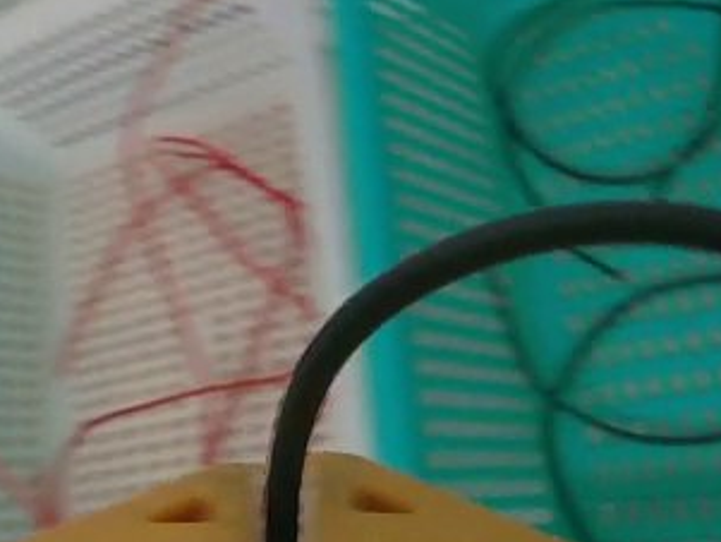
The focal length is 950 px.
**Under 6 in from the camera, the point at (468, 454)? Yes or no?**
no

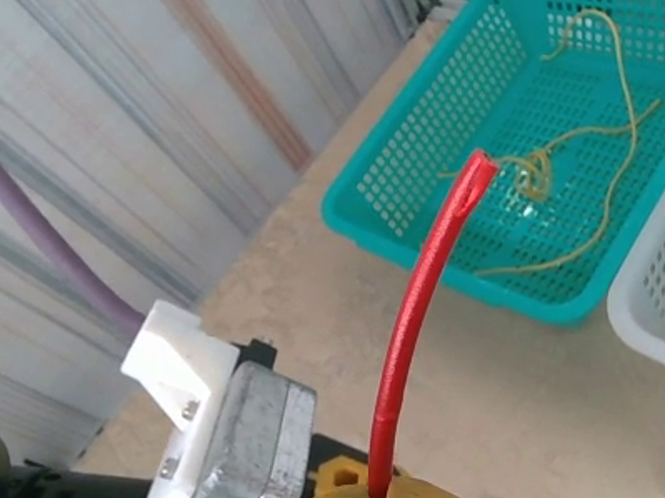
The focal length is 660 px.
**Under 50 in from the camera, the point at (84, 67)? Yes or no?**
yes

